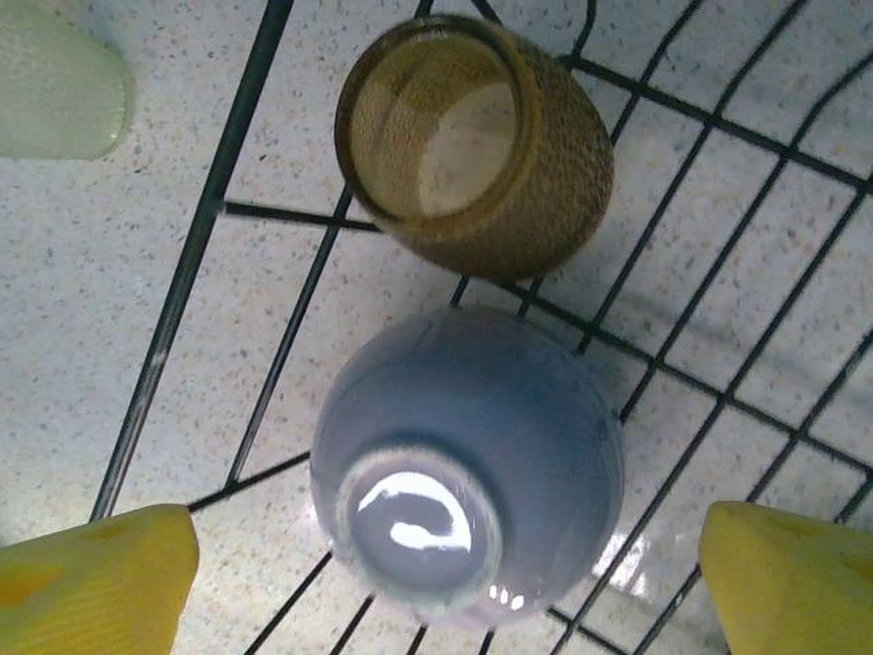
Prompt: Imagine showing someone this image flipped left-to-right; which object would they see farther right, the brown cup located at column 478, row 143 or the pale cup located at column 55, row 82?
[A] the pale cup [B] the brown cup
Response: [A]

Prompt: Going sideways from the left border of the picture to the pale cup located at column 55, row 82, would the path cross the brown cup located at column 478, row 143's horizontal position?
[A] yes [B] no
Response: [B]

